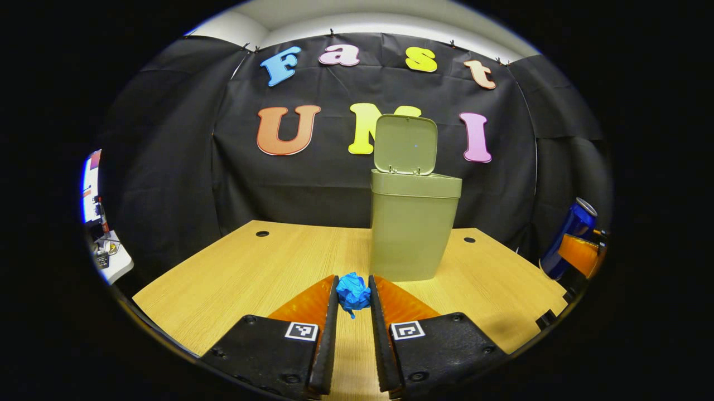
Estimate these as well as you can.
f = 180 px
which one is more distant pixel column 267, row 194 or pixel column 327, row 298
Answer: Pixel column 267, row 194
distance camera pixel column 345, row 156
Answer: About 28.9 inches
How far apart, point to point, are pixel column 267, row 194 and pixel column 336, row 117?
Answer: About 19.6 inches
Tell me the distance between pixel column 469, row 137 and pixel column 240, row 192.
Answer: About 45.4 inches
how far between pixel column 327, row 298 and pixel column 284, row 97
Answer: About 35.7 inches
